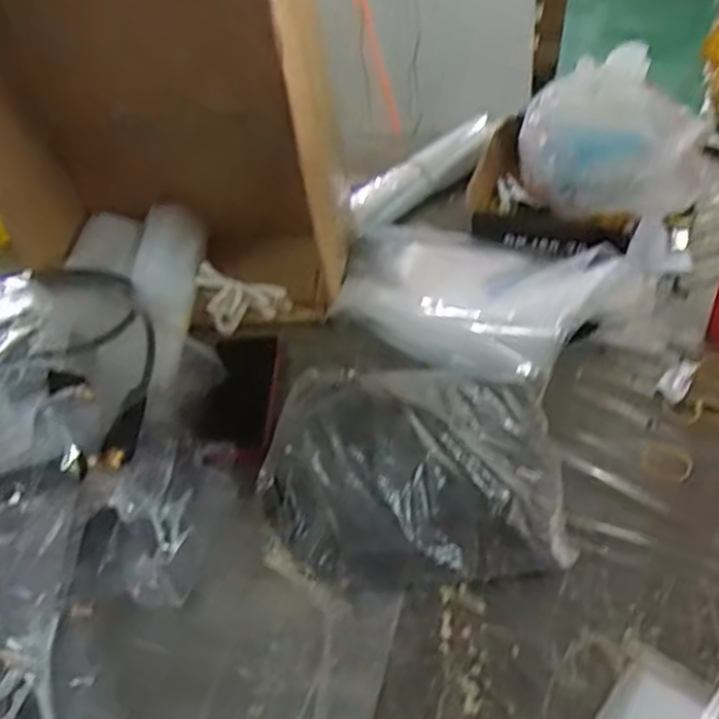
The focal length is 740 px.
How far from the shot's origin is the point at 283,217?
3.426ft

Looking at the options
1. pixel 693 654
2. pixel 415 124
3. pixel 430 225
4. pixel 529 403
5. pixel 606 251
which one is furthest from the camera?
pixel 415 124

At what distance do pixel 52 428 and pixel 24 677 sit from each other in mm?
185

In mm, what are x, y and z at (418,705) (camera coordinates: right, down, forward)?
(44, 256, 550)

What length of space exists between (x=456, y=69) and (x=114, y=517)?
1.268m

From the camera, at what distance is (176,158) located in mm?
958

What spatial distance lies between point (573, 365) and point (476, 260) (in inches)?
10.84

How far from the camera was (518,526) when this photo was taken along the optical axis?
1.945ft

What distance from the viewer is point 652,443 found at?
700 mm

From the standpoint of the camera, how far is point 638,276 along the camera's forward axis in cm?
74.7

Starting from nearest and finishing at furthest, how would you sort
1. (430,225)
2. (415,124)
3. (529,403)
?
(529,403) → (430,225) → (415,124)

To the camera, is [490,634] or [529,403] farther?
[529,403]

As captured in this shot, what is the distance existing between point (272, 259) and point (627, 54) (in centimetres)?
52.7

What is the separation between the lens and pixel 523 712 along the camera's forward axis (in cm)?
54.0

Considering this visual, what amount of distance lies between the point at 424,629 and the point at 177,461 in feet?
0.845

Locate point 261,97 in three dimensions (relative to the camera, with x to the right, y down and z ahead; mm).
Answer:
(-127, -340, 964)

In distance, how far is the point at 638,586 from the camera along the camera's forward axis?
602mm

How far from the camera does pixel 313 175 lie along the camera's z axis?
76.3 cm

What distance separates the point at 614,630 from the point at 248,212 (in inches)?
27.97

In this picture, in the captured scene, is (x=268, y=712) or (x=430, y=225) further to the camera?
(x=430, y=225)

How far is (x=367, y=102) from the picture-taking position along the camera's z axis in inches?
63.75

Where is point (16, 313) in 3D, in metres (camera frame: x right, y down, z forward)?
(-0.295, -0.039, 0.640)

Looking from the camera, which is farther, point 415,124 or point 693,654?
point 415,124
